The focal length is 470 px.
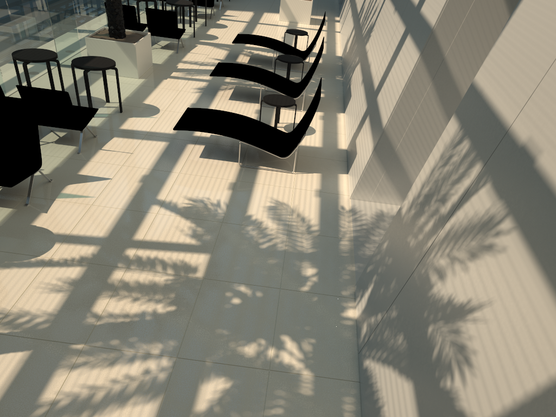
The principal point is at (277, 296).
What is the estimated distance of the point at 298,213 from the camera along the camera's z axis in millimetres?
6242

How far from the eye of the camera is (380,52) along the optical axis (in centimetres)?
762

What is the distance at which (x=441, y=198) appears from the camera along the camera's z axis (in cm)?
365

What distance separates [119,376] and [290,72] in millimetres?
9331

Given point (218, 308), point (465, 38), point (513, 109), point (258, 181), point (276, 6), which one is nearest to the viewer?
point (513, 109)

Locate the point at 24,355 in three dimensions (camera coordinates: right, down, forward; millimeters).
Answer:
(-2149, 499, 4016)

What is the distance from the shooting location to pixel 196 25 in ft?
44.7

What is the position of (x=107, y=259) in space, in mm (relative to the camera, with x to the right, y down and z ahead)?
(-1843, -403, 5108)

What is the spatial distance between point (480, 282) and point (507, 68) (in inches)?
63.1

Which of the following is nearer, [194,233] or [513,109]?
[513,109]

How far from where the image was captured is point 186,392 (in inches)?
153

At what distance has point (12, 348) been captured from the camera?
4061 millimetres

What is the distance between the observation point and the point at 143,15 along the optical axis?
13873mm

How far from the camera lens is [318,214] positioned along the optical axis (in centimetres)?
626

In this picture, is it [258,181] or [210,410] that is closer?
[210,410]

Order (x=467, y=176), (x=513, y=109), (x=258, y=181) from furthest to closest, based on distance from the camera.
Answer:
(x=258, y=181) → (x=467, y=176) → (x=513, y=109)

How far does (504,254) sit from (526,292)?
0.36 m

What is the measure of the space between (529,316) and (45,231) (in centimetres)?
502

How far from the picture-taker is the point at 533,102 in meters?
2.79

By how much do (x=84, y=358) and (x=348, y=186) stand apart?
14.8 ft

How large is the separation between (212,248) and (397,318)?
2494mm

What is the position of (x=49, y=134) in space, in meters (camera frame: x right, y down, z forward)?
(-3.50, -2.48, 7.26)
